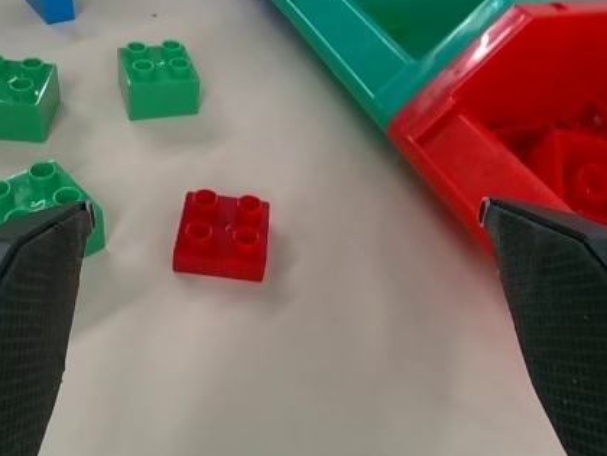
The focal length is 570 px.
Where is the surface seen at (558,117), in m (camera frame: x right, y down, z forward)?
(0.106, -0.046, 0.241)

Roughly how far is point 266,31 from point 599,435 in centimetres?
27.6

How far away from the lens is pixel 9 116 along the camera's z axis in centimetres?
21.2

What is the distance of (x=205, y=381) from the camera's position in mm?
163

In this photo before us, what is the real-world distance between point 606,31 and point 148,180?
18.5 cm

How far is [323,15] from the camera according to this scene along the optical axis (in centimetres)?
26.0

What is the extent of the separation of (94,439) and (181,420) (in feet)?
0.073

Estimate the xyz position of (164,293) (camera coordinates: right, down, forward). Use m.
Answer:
(-0.044, 0.021, 0.181)

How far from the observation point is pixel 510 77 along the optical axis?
0.699 ft

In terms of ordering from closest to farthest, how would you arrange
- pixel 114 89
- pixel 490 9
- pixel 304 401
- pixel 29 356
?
pixel 29 356
pixel 304 401
pixel 490 9
pixel 114 89

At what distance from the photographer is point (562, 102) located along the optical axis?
237mm

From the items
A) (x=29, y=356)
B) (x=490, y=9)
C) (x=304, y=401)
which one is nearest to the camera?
(x=29, y=356)

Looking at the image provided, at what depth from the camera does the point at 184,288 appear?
184 mm

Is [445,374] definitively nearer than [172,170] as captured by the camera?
Yes

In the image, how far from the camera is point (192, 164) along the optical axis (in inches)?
8.91

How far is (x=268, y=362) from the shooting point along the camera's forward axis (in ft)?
0.560

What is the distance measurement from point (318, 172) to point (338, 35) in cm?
6.7

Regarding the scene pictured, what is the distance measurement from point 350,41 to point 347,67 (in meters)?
0.014

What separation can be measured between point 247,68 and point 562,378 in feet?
0.753

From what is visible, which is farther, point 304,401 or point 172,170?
point 172,170

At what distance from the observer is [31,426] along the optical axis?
2.87 inches

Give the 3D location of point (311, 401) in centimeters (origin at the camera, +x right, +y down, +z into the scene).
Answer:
(0.2, 4.8, 16.4)

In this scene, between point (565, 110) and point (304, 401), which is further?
point (565, 110)
